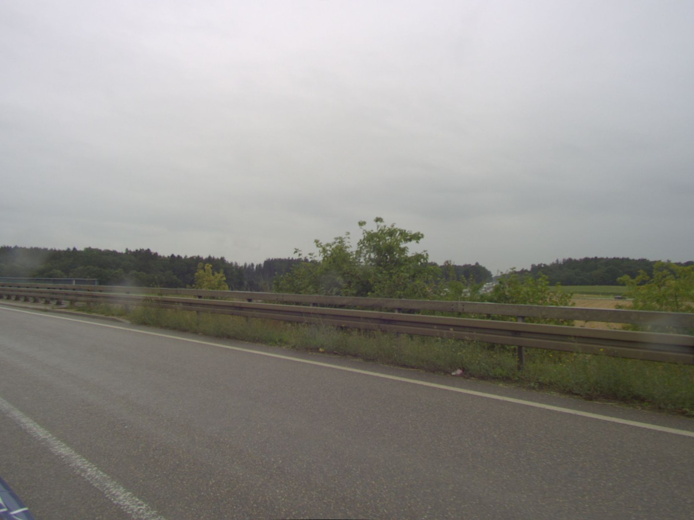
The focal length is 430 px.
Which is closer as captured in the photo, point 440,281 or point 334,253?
point 440,281

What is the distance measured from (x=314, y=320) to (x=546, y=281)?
4.86m

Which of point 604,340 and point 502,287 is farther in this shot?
point 502,287

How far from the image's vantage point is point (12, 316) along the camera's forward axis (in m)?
14.1

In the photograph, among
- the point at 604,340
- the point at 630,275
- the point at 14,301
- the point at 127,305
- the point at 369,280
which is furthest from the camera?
the point at 14,301

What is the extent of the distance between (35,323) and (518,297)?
13024 millimetres

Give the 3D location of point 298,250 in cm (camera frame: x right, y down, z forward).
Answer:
(-142, -26, 1253)

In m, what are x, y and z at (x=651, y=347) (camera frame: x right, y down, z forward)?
(3.35, 0.94, 4.93)

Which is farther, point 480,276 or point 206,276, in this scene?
point 206,276

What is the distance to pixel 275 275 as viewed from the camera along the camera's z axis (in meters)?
13.9

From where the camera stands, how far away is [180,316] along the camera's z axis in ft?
34.5

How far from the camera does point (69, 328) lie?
10905mm

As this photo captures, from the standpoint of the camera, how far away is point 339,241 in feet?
40.5

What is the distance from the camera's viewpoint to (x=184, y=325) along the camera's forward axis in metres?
9.84

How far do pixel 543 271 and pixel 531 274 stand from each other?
645mm

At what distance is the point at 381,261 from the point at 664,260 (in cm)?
674

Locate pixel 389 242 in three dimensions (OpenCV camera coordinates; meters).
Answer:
(1.22, -0.49, 12.55)

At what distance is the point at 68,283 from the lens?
1844 cm

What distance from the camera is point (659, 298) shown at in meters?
8.14

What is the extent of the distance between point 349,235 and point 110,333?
6.79m

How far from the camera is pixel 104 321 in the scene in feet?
40.5

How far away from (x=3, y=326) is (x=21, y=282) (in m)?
13.5

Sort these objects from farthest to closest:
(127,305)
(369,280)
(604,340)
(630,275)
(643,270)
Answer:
(127,305) > (369,280) > (630,275) > (643,270) > (604,340)
